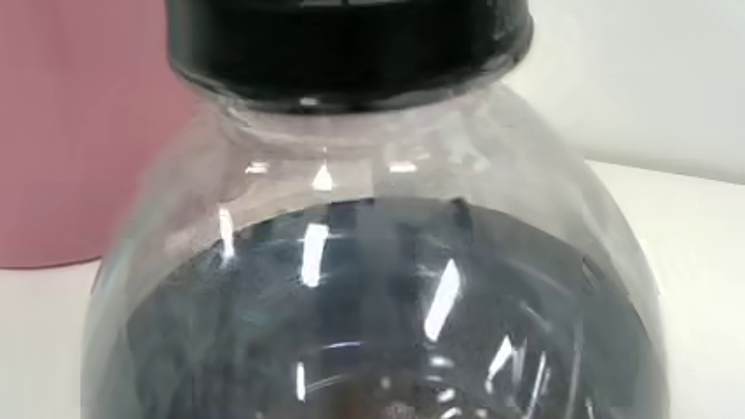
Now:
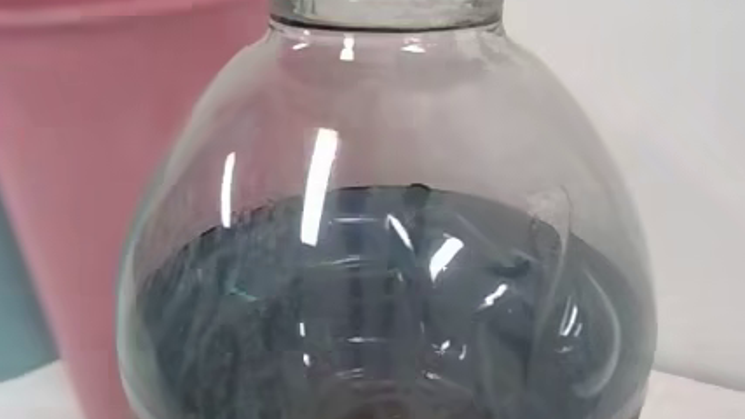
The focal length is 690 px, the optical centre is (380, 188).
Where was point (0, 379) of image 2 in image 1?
out of view
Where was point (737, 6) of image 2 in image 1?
out of view
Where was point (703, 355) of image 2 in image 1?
[618, 131]
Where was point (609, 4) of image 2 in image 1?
out of view
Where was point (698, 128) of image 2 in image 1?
out of view
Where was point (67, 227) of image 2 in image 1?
out of view
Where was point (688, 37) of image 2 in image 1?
out of view
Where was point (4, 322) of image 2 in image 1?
out of view
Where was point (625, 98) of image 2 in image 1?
out of view
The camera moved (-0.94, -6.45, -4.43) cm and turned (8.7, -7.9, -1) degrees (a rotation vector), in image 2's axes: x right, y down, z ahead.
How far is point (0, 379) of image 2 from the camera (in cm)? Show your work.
Match in image 1: out of view, so can't triangulate
Depth ≈ 39.8 cm
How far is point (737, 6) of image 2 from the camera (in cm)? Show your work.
Match in image 1: out of view, so can't triangulate
Depth ≈ 28.8 cm
